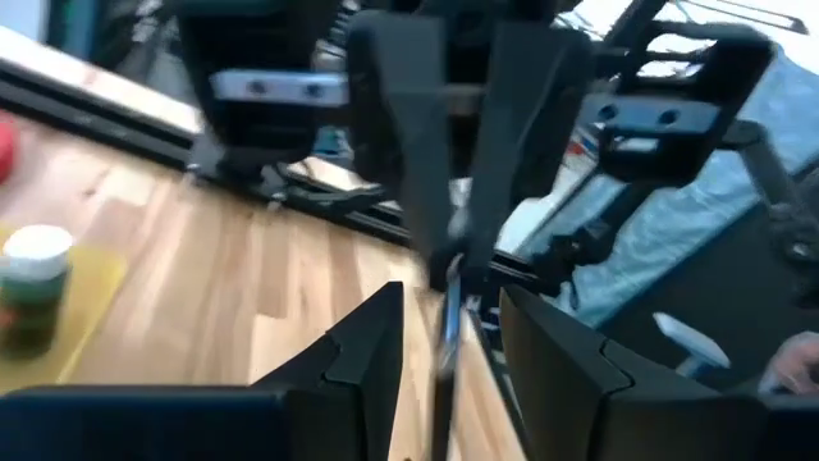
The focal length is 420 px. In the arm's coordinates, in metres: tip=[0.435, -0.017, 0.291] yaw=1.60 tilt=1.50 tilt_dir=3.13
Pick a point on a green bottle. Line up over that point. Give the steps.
Green bottle: at (35, 270)
Going straight down, the gripper lands at: (450, 306)
Gap right in the picture ≈ -0.179 m
Gap up in the picture ≈ 0.123 m
Picture right, in the arm's axes = (cos(yaw), sin(yaw)) = (cos(1.60), sin(1.60)) = (-0.029, 1.000)
Picture up, in the arm's axes = (-sin(yaw), cos(yaw)) = (-1.000, -0.029)
Move = gap right × picture right + gap up × picture up = -0.179 × (-0.029, 1.000) + 0.123 × (-1.000, -0.029) = (-0.118, -0.183) m
Target = tip + move = (0.435, -0.017) + (-0.118, -0.183) = (0.317, -0.200) m
Length of the move = √((-0.118)² + (-0.183)²) = 0.218 m
Lined up already (within 0.02 m)? 0.218 ≥ 0.02, so no
